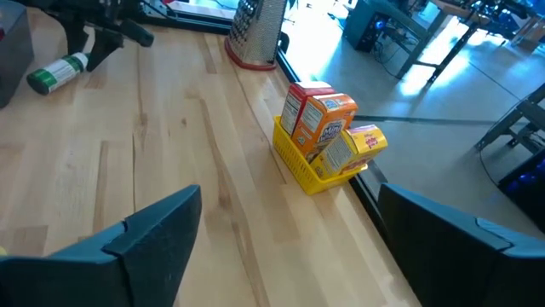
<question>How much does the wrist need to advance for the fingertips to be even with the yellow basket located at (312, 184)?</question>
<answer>Roughly 296 millimetres.</answer>
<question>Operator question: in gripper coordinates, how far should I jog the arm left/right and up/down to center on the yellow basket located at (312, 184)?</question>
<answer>Right: 56 millimetres, down: 148 millimetres.</answer>
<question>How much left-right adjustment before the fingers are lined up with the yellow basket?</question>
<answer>Right: 56 millimetres.</answer>
